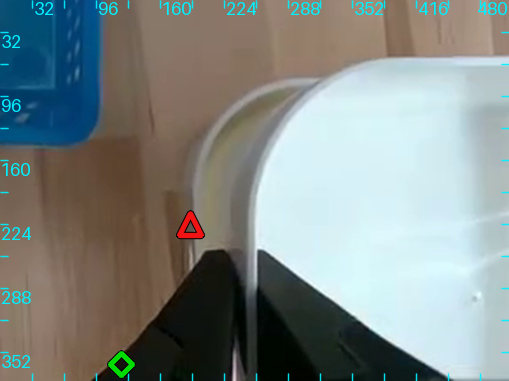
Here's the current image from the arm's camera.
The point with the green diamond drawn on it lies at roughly 6.3 cm from the camera.
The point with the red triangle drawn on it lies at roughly 20.0 cm from the camera.
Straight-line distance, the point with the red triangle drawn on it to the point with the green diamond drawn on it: 13.8 cm.
